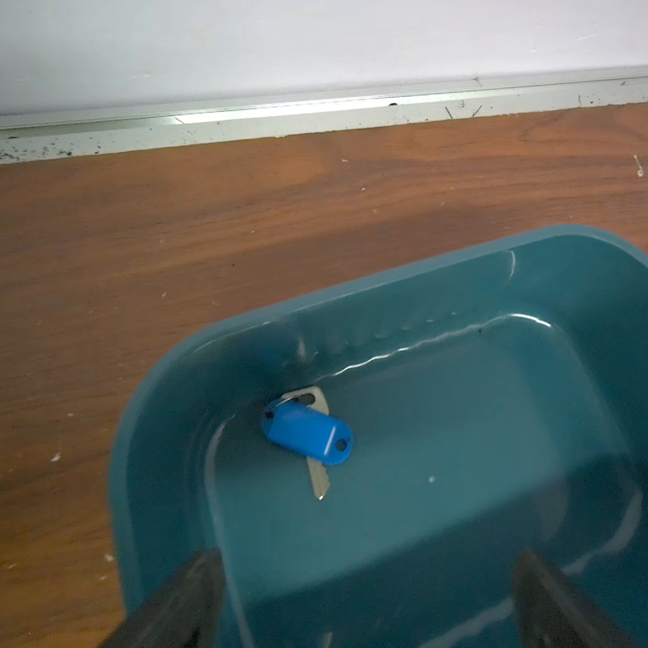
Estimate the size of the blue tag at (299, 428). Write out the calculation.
Actual size ≈ 4.8 cm
Opposite edges: (263, 413), (351, 450)
Size in the image = √((351 − 263)² + (450 − 413)²) = 95 px
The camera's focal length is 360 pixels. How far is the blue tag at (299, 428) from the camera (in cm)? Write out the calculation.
Depth = focal length × actual size ÷ size in the image = 360 × 4.8 ÷ 95 = 18.2 cm
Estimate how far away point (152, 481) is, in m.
0.132
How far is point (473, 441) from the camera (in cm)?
20.1
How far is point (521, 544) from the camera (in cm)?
19.0
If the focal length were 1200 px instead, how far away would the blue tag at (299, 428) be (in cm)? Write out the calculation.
Depth = focal length × actual size ÷ size in the image = 1200 × 4.8 ÷ 95 = 60.6 cm
